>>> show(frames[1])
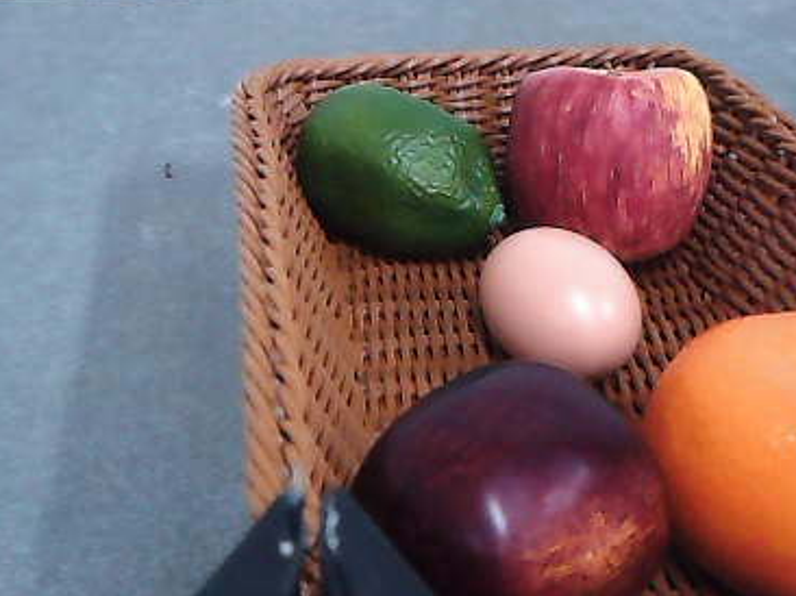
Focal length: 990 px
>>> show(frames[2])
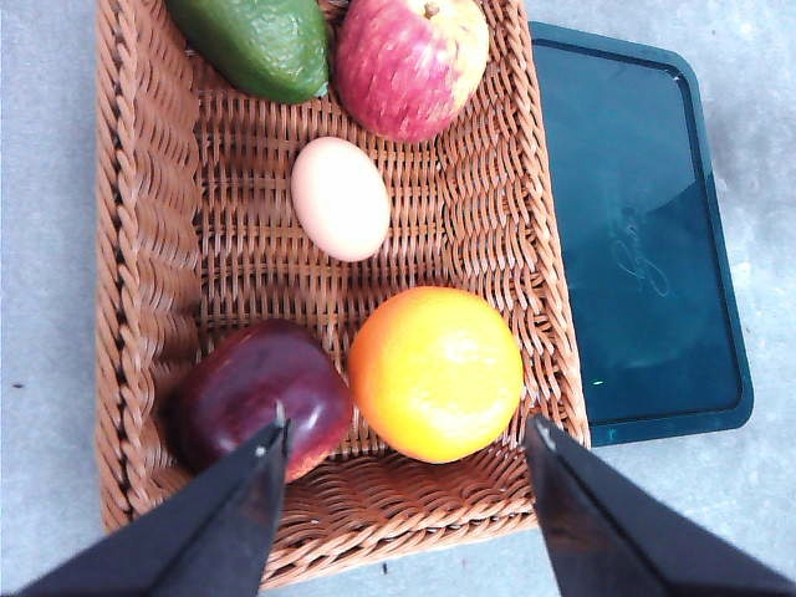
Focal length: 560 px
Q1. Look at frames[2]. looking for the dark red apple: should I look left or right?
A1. left

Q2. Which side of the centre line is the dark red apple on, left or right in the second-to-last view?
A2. right

